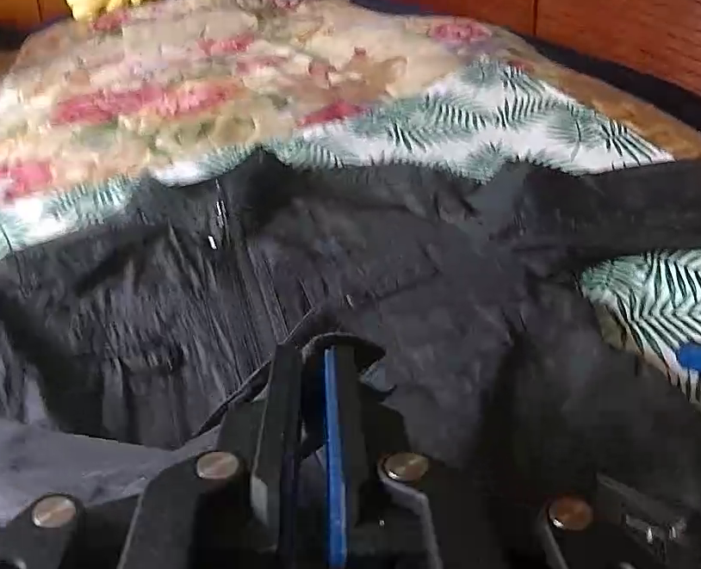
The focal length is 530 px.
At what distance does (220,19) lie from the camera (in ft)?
4.22

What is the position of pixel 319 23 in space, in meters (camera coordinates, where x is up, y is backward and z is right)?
(0.642, -1.195, -0.072)

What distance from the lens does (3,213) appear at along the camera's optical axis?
570 millimetres

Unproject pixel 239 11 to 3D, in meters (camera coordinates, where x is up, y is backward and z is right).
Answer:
(0.757, -1.313, -0.304)

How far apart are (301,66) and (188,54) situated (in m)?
0.37

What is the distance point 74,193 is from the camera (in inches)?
23.91

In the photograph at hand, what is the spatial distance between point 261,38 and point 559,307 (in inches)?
41.22

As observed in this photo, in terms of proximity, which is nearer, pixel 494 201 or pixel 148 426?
pixel 148 426

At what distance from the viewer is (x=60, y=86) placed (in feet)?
3.30

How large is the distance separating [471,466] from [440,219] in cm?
27.9

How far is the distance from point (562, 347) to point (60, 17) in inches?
66.05

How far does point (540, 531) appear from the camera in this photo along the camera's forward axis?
6.8cm

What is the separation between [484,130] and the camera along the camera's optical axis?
66.4 cm

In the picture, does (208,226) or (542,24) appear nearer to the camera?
(208,226)

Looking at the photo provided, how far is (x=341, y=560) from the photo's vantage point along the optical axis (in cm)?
6.9

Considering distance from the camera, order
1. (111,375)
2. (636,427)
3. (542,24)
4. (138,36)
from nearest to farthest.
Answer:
(636,427) < (111,375) < (542,24) < (138,36)

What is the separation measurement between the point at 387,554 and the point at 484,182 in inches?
21.90

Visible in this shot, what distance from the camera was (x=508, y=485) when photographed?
28.7cm

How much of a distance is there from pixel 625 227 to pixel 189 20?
4.191 feet

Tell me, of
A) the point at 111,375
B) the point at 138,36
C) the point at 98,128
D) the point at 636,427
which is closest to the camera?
the point at 636,427

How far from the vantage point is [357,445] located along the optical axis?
9.1 centimetres

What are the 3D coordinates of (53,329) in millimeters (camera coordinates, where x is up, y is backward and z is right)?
(-44, -406, -254)

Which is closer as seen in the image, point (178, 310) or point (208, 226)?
point (178, 310)
